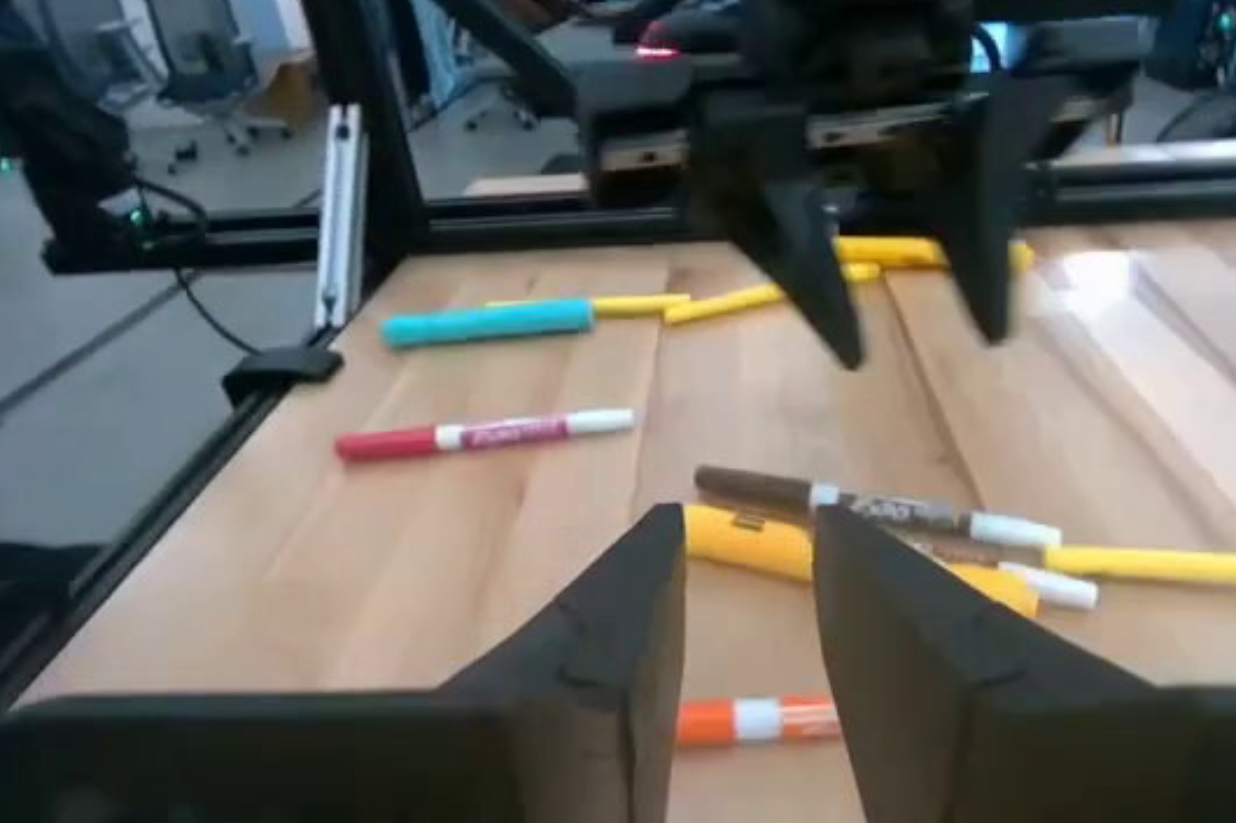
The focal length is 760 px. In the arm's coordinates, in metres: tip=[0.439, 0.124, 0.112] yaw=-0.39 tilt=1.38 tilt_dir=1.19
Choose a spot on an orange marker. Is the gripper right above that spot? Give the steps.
Orange marker: at (724, 721)
Spot straight below the gripper: below the picture
Offset right in the picture ~ -0.007 m
Offset up in the picture ~ 0.053 m
Picture right, in the arm's axes = (cos(yaw), sin(yaw)) = (cos(-0.39), sin(-0.39)) = (0.925, -0.380)
Picture up, in the arm's axes = (-sin(yaw), cos(yaw)) = (0.380, 0.925)
Move = offset right * picture right + offset up * picture up = -0.007 * (0.925, -0.380) + 0.053 * (0.380, 0.925) = (0.014, 0.052) m
Target = tip + move = (0.439, 0.124) + (0.014, 0.052) = (0.453, 0.176) m
Length of the move = sqrt(0.014**2 + 0.052**2) = 0.054 m
Lined up (within 0.02 m)? 0.054 >= 0.02, so no
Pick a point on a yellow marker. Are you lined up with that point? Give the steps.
Yellow marker: at (733, 306)
Spot straight below the gripper: below the picture
Offset right in the picture ~ 0.010 m
Offset up in the picture ~ 0.324 m
Picture right, in the arm's axes = (cos(yaw), sin(yaw)) = (cos(-0.39), sin(-0.39)) = (0.925, -0.380)
Picture up, in the arm's axes = (-sin(yaw), cos(yaw)) = (0.380, 0.925)
Move = offset right * picture right + offset up * picture up = 0.010 * (0.925, -0.380) + 0.324 * (0.380, 0.925) = (0.132, 0.296) m
Target = tip + move = (0.439, 0.124) + (0.132, 0.296) = (0.571, 0.420) m
Length of the move = sqrt(0.132**2 + 0.296**2) = 0.324 m
Lined up (within 0.02 m)? 0.324 >= 0.02, so no
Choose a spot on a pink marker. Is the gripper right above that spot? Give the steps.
Pink marker: at (516, 430)
Spot straight below the gripper: below the picture
Offset right in the picture ~ -0.094 m
Offset up in the picture ~ 0.206 m
Picture right, in the arm's axes = (cos(yaw), sin(yaw)) = (cos(-0.39), sin(-0.39)) = (0.925, -0.380)
Picture up, in the arm's axes = (-sin(yaw), cos(yaw)) = (0.380, 0.925)
Move = offset right * picture right + offset up * picture up = -0.094 * (0.925, -0.380) + 0.206 * (0.380, 0.925) = (-0.009, 0.226) m
Target = tip + move = (0.439, 0.124) + (-0.009, 0.226) = (0.430, 0.350) m
Length of the move = sqrt((-0.009)**2 + 0.226**2) = 0.226 m
Lined up (within 0.02 m)? 0.226 >= 0.02, so no
